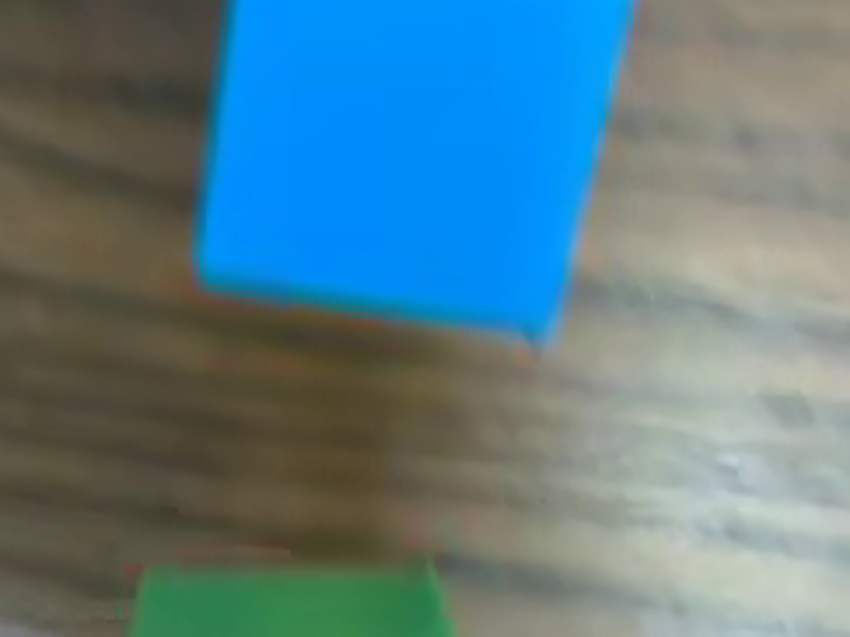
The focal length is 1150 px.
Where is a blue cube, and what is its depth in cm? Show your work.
Location: (425, 36)
Endpoints: (223, 89), (600, 146)
Span in pixels = √((600 − 223)² + (146 − 89)²) = 381 px
Real span ≈ 2.7 cm
Depth = focal length × real span ÷ span in pixels = 1150 × 2.7 ÷ 381 = 8.1 cm
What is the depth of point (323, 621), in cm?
9.0
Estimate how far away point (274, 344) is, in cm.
11.2
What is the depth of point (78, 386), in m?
0.114
